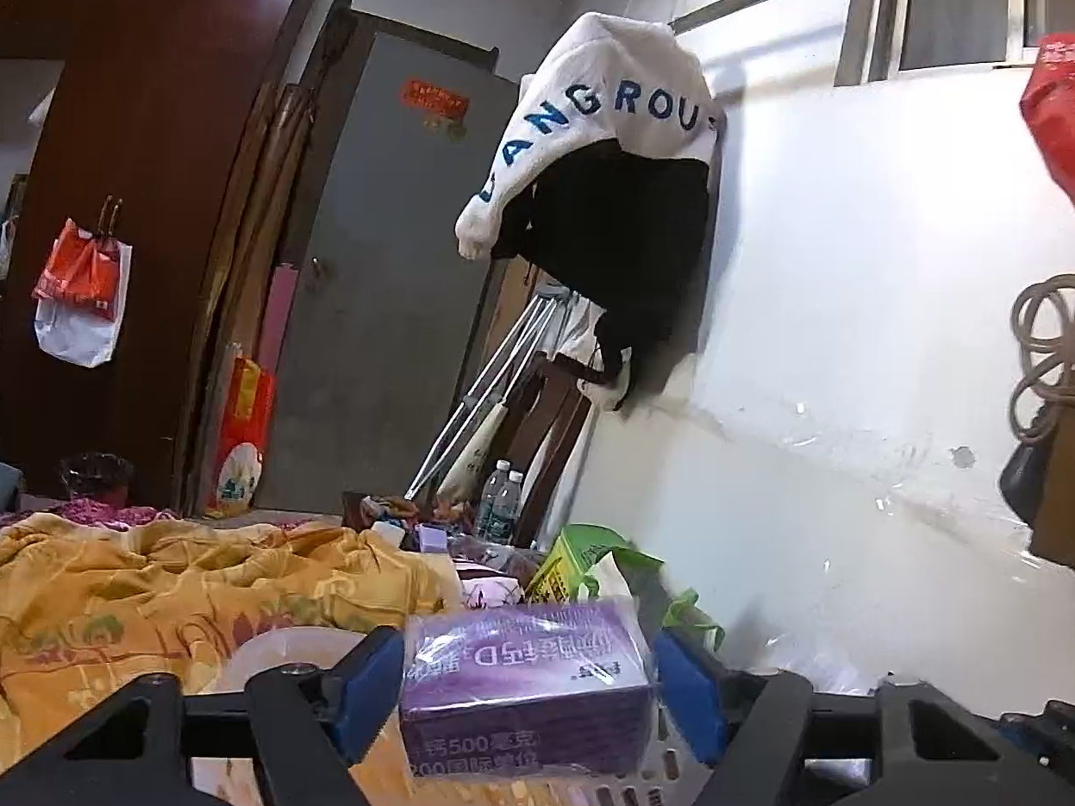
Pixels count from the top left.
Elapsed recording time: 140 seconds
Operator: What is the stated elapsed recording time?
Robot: The stated elapsed recording time is 140 seconds.
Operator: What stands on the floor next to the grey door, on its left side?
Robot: A red and white bag
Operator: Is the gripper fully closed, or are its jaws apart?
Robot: Apart, around a box
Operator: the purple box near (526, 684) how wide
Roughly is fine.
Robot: around 52mm
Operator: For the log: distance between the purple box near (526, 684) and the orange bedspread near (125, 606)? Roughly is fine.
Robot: around 908mm
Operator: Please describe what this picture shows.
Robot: A gripper with blue pads holds a purple box wrapped in clear plastic above a bed with an orange floral cover, in a room with a grey door, crutches, and clothing hanging on a white wall.
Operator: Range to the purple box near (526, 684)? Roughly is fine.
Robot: around 128mm
